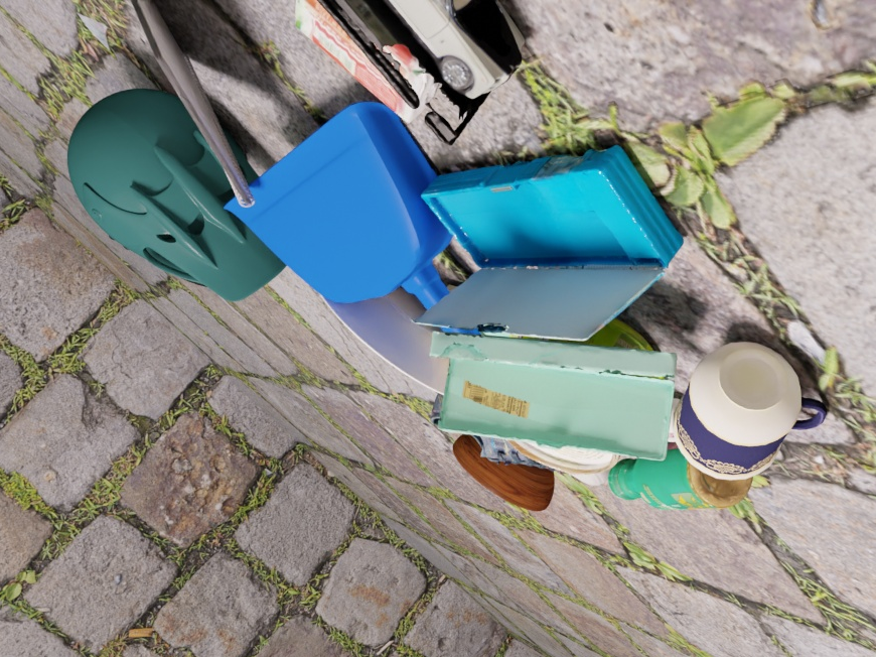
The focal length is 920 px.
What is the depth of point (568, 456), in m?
0.771
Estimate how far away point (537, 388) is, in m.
0.678
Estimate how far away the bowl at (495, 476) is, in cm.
119.5
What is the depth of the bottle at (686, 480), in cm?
91.9
